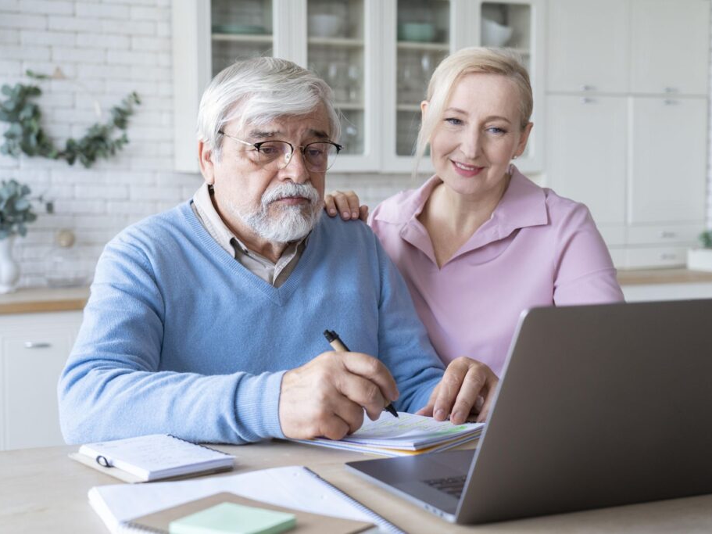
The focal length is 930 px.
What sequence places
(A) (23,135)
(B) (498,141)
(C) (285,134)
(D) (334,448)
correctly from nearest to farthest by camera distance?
(D) (334,448) < (C) (285,134) < (B) (498,141) < (A) (23,135)

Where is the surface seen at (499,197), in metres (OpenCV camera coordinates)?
(0.37, -0.18, 2.42)

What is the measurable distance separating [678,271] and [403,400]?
3.29 meters

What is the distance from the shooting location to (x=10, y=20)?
13.3 feet

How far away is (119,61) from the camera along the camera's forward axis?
424 centimetres

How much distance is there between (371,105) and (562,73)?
3.48ft

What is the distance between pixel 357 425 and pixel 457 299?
0.92 meters

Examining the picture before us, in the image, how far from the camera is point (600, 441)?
1.10 metres

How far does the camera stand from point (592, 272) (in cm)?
223

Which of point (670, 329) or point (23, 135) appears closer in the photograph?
point (670, 329)

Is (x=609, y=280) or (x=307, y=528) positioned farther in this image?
(x=609, y=280)

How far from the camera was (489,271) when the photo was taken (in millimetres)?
2309

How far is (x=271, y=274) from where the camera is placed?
1994mm

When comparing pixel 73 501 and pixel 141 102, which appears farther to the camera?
pixel 141 102

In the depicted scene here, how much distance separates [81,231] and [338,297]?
8.35 ft

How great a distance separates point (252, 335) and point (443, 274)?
2.08ft

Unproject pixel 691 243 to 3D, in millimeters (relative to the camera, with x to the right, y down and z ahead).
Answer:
(1865, -130, 5177)

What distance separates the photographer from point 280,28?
419cm

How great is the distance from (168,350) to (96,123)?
2.64 m

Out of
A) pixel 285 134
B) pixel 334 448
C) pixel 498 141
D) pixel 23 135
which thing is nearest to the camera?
pixel 334 448

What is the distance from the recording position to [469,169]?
2.32m

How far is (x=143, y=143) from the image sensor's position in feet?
14.2

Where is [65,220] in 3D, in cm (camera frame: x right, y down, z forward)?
(-131, -21, 422)
